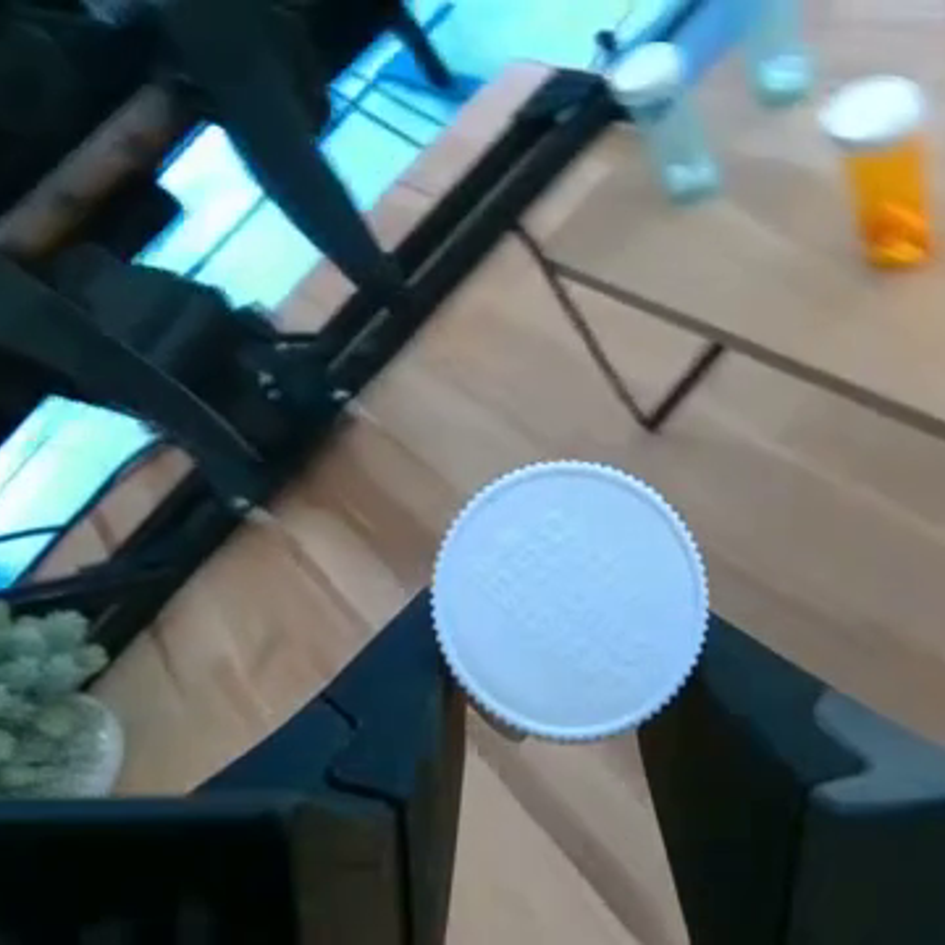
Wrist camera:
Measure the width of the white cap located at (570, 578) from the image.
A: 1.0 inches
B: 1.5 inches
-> A
